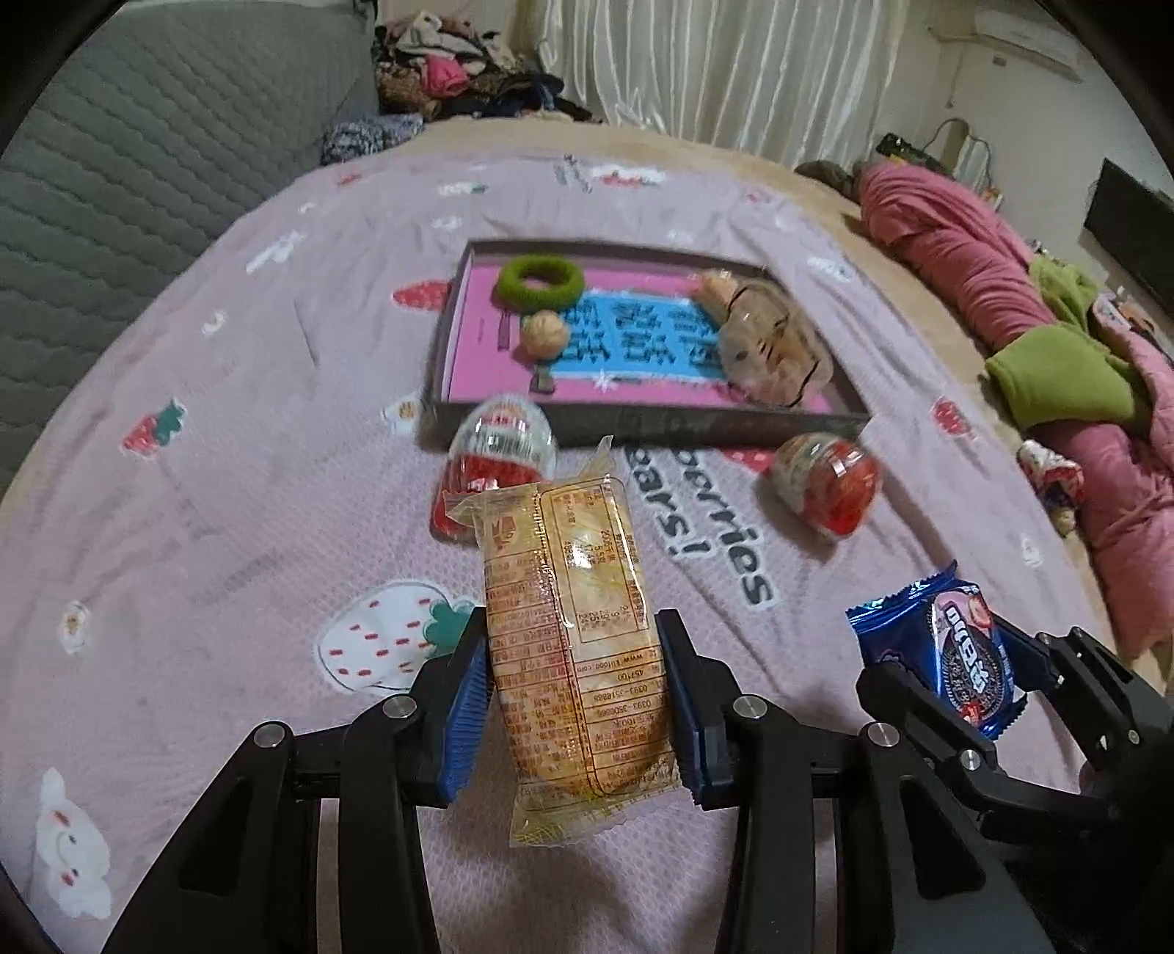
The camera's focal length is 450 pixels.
the yellow cracker packet located at (573, 624) how wide
Roughly is fine. Reply in plain English.
Answer:
The estimated width of the yellow cracker packet located at (573, 624) is 4 centimeters.
What is the distance between the camera and the walnut located at (545, 335)? Roughly is fine. Reply in plain English.
Answer:
The distance from the camera to the walnut located at (545, 335) is 29 centimeters.
Work out how far the shallow dark tray located at (660, 425) is from the walnut located at (545, 335). Roughly is fine. Reply in plain English.
Answer:
The 3D distance between the shallow dark tray located at (660, 425) and the walnut located at (545, 335) comes to 10 centimeters.
